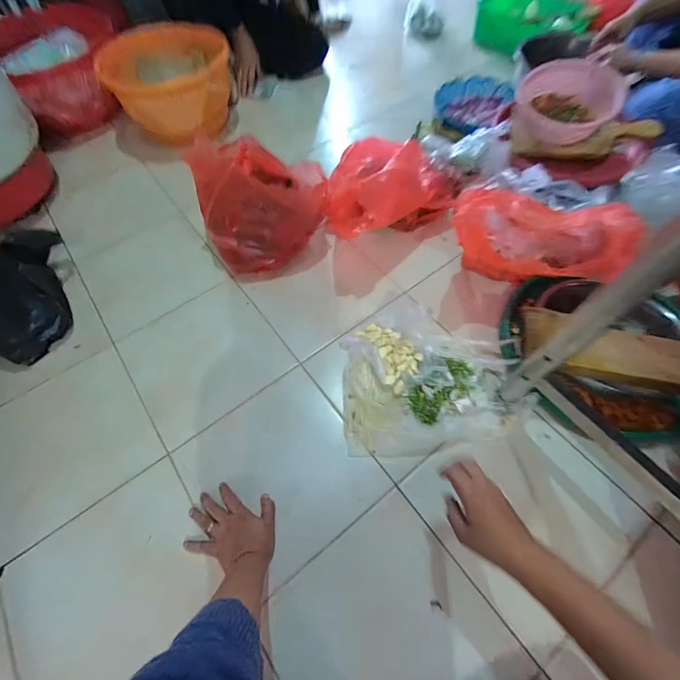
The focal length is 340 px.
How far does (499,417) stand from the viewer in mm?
630

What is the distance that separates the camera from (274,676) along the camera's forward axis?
1.557 feet

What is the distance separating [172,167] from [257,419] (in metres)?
0.82

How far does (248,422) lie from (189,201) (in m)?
0.73

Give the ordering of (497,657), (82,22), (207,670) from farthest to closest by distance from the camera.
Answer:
(82,22) → (497,657) → (207,670)

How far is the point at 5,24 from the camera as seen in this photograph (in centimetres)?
112.5

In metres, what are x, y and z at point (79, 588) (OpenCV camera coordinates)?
(-0.403, 0.385, 0.522)

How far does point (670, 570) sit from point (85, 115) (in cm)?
178.9

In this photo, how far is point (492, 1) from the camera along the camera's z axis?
1373 millimetres

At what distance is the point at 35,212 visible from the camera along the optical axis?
35.80 inches

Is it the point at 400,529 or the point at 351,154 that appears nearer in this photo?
the point at 400,529

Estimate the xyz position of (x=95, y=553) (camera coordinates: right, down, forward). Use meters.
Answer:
(-0.398, 0.349, 0.550)

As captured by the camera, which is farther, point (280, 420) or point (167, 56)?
point (167, 56)

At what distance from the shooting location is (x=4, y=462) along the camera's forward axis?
639 millimetres

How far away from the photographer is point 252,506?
608 mm

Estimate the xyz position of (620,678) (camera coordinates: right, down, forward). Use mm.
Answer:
(225, 271, 271)

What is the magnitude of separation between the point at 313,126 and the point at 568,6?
1.07 m

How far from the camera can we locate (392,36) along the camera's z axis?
141.2cm

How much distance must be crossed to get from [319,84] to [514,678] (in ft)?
5.35

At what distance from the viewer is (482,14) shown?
136.5 cm

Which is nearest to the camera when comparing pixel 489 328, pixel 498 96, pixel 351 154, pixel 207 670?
pixel 207 670

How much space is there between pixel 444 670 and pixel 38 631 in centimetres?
59.4

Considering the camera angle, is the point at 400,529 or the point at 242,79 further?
the point at 242,79
